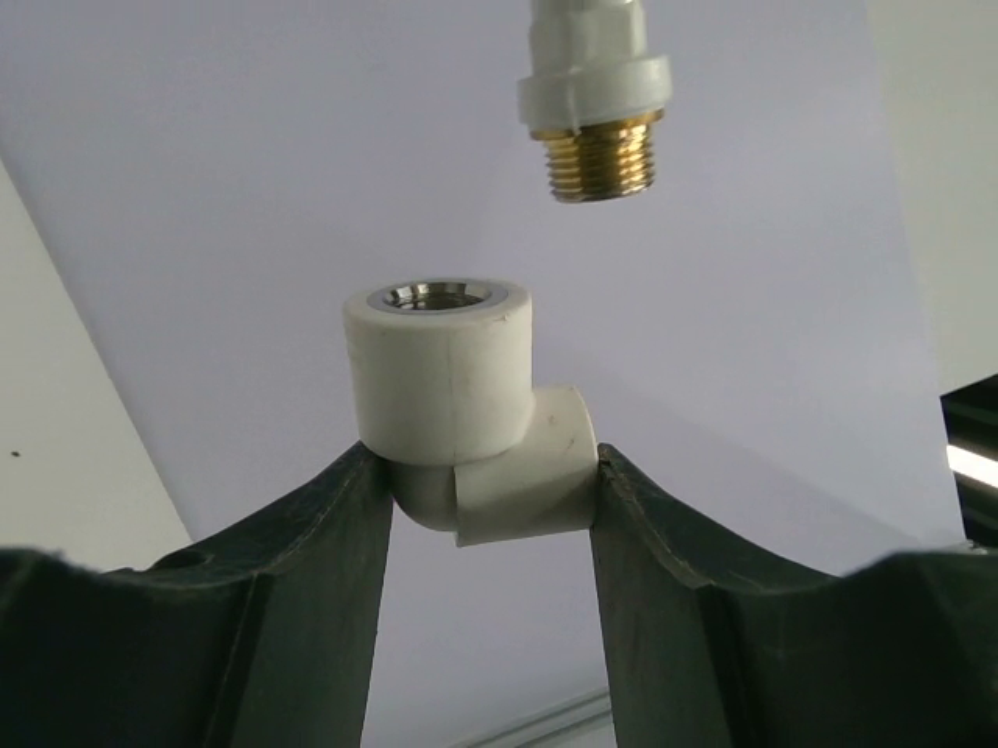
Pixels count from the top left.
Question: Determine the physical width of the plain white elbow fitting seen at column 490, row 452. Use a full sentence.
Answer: The breadth of the plain white elbow fitting seen at column 490, row 452 is about 1.8 inches.

